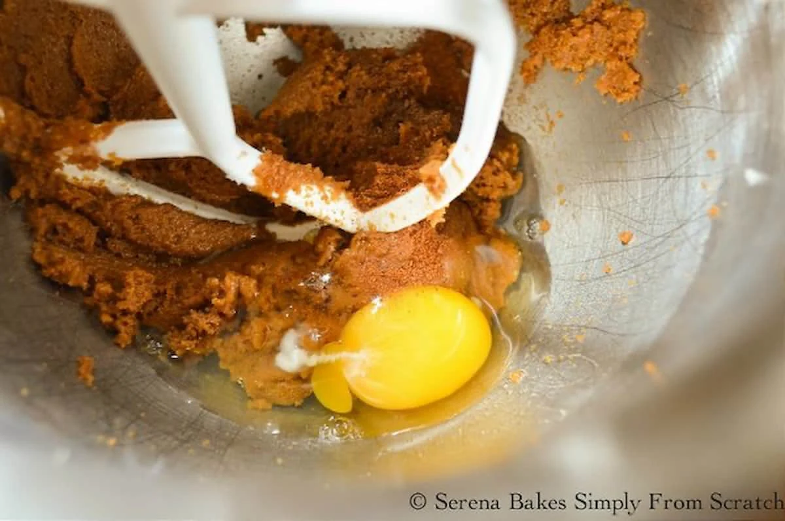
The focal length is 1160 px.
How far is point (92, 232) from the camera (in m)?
0.30
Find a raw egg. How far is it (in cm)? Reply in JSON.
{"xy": [403, 351], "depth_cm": 30.2}
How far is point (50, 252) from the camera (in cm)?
29.4
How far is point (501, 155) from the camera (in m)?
0.32
